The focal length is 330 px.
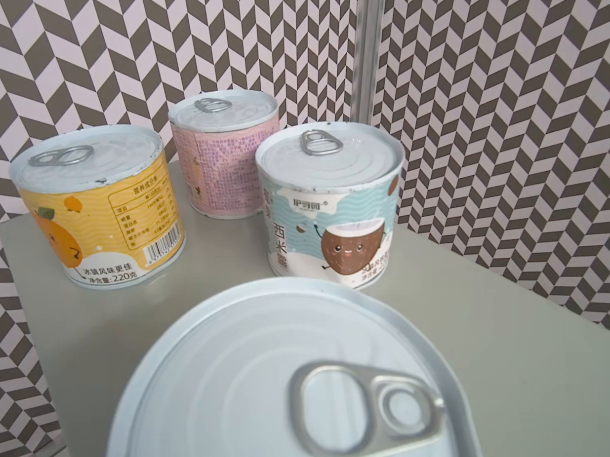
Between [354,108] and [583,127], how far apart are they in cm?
35.6

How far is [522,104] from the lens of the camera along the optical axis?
1.749 ft

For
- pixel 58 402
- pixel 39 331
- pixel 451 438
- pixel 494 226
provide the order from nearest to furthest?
pixel 451 438
pixel 58 402
pixel 39 331
pixel 494 226

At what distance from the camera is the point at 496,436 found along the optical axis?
0.422ft

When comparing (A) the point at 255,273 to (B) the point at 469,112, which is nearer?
(A) the point at 255,273

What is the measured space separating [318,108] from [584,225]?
461 millimetres

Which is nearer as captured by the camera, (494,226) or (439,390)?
(439,390)

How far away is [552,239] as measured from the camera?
1.924 ft

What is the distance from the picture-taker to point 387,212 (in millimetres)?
171

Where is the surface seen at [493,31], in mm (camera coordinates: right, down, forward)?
(273, -269, 519)

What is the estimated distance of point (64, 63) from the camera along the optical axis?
12.53 inches

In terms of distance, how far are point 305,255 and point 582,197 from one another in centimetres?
55.5

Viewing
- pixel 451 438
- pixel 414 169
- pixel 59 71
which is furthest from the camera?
pixel 414 169

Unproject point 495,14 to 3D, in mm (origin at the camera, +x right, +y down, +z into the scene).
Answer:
(269, -287, 510)

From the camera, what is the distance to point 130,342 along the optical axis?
0.155 m

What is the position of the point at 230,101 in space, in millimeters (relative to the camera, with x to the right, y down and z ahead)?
(-53, -85, 240)

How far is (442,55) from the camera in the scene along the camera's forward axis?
1.885 ft

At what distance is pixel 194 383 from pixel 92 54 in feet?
1.243

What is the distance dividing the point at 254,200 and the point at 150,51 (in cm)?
25.7

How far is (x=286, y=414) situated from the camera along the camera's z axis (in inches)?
2.77

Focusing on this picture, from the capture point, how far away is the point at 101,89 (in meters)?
0.349

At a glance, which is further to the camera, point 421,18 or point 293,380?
point 421,18

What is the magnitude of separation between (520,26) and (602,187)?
24.7cm
